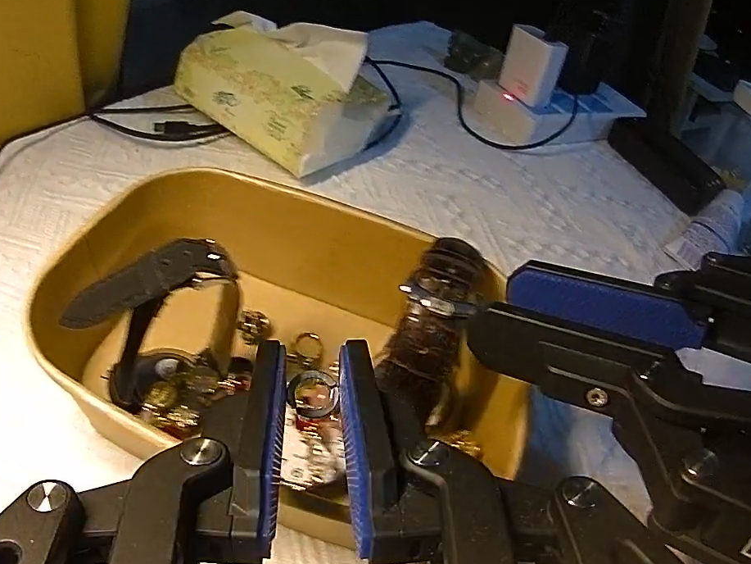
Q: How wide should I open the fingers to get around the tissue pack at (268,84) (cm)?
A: 9 cm
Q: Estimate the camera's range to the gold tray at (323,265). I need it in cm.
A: 22 cm
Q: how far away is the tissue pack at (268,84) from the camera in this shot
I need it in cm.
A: 29 cm
